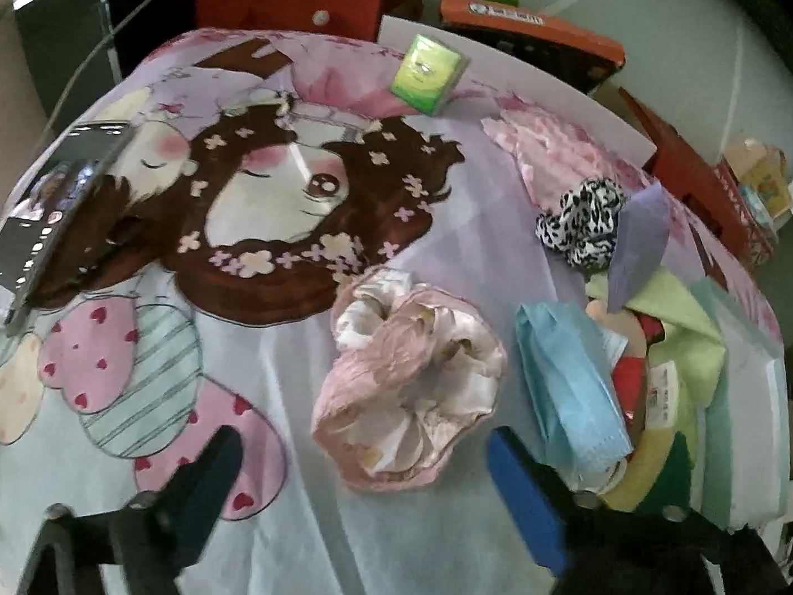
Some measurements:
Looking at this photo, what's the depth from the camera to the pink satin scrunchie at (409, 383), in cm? 11.5 centimetres
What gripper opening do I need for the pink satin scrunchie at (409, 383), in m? 0.058 metres
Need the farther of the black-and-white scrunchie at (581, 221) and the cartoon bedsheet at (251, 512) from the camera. the black-and-white scrunchie
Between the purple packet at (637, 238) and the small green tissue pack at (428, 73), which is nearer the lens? the purple packet
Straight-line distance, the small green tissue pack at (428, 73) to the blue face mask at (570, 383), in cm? 24.6 centimetres
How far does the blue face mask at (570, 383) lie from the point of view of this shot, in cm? 12.2 centimetres
